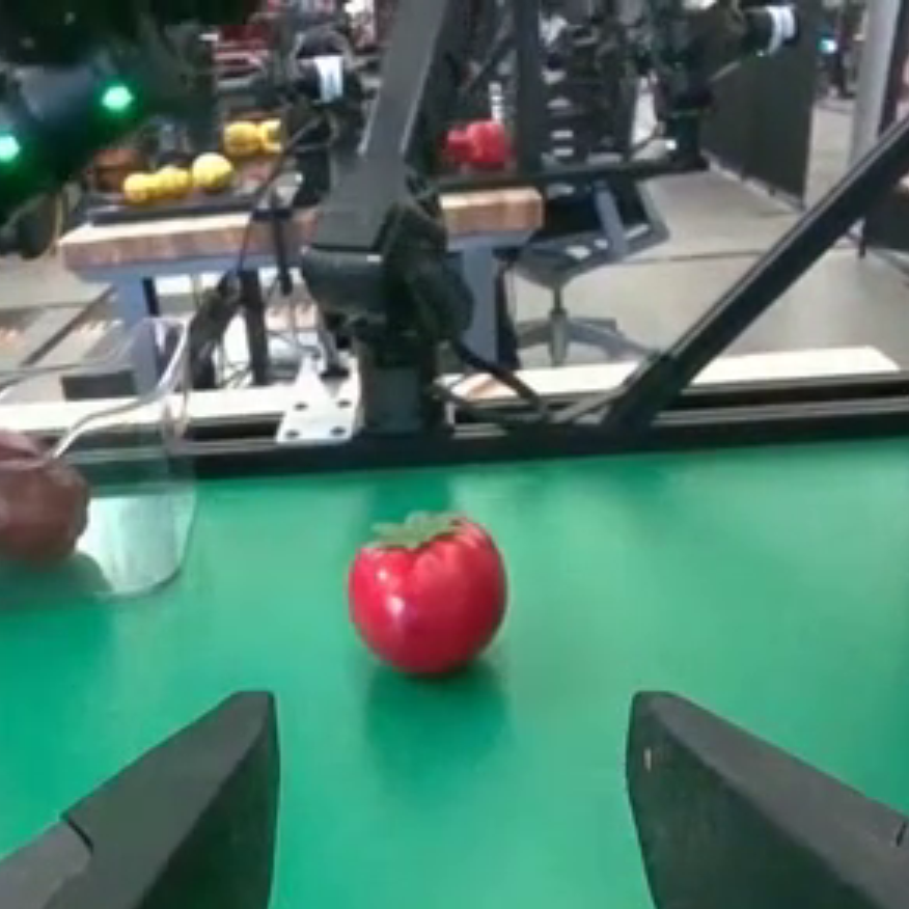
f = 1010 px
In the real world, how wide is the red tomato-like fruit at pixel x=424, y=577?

about 0.065m

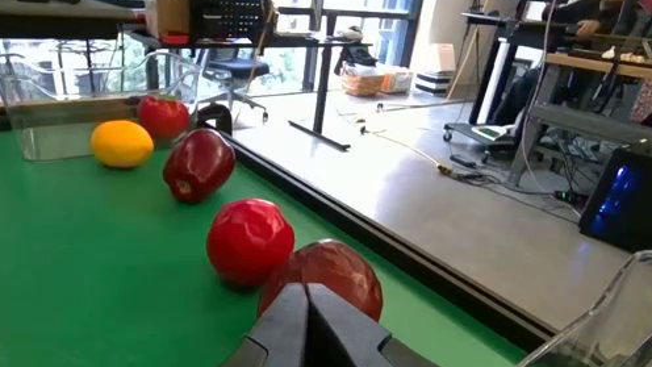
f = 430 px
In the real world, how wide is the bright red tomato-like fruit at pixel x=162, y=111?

about 0.068m

